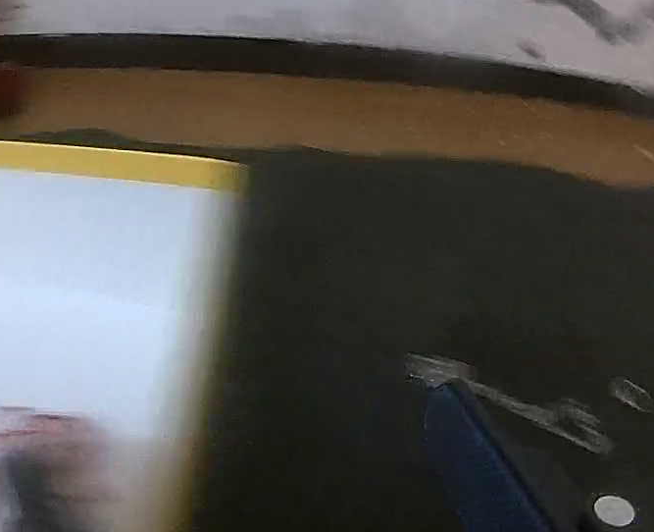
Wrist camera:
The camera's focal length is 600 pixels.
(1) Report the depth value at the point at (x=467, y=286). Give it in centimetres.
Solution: 40.6 centimeters.
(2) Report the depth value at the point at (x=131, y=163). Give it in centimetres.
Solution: 27.2 centimeters.
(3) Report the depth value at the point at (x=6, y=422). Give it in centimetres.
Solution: 26.7 centimeters.
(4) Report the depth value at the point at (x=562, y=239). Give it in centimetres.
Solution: 46.2 centimeters.
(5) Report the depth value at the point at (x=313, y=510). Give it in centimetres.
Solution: 27.3 centimeters.
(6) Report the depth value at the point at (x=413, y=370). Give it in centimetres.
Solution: 34.5 centimeters.
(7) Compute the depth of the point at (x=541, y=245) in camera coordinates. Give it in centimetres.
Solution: 45.1 centimeters.
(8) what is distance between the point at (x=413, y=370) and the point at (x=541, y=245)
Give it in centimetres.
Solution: 17.5 centimeters.
